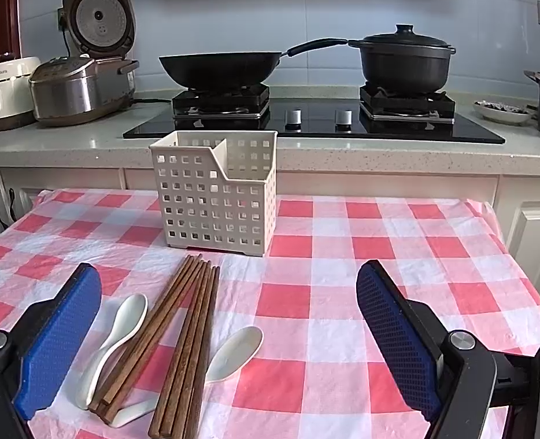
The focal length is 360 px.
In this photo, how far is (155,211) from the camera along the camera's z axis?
592 mm

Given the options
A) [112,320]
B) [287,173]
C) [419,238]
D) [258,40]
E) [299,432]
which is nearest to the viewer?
[299,432]

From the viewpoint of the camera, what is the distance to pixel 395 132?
2.203ft

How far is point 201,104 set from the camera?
799 millimetres

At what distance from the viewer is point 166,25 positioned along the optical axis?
3.427 ft

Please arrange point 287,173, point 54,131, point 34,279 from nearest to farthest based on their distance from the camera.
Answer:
point 34,279 < point 287,173 < point 54,131

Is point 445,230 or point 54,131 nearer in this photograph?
point 445,230

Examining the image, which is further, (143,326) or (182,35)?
(182,35)

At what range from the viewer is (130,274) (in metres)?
0.430

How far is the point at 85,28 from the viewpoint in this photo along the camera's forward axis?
96.7 cm

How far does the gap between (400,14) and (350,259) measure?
922mm

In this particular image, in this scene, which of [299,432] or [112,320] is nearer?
[299,432]

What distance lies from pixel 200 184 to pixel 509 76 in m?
1.208

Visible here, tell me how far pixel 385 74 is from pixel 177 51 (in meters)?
0.720

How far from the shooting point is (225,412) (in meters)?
0.261

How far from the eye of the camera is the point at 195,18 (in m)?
1.028

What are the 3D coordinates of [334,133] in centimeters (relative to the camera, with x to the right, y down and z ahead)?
(12.2, -15.8, 64.6)

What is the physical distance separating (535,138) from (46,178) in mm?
1141

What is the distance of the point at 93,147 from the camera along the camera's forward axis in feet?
2.090

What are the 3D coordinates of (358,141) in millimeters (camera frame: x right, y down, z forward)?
(160, -134, 613)

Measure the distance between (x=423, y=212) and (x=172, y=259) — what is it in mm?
410

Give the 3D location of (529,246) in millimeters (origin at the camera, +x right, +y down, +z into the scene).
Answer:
(591, 81, 652)

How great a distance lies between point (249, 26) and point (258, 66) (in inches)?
15.23
